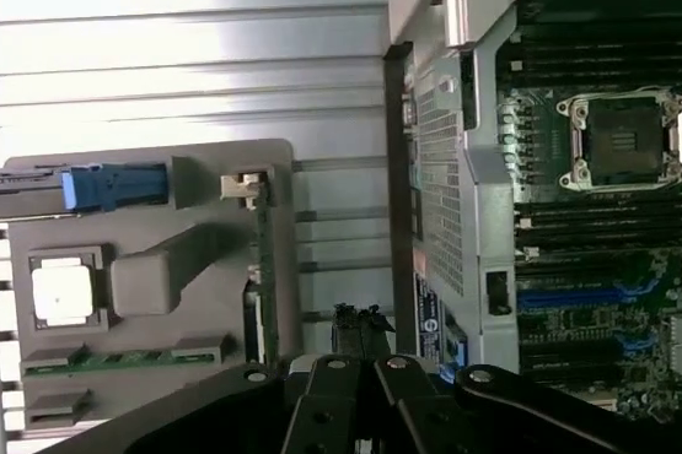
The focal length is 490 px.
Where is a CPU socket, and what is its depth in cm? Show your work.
Position in the image: (627, 141)
Endpoints: (622, 93), (629, 190)
Size in the image = √((629 − 622)² + (190 − 93)²) = 97 px
Physical size ≈ 7.4 cm
Depth = focal length × physical size ÷ size in the image = 490 × 7.4 ÷ 97 = 37.4 cm
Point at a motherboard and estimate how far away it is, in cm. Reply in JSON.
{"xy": [613, 111], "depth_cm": 36.3}
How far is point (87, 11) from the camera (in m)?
0.371
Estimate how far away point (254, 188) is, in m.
0.254
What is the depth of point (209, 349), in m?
0.351
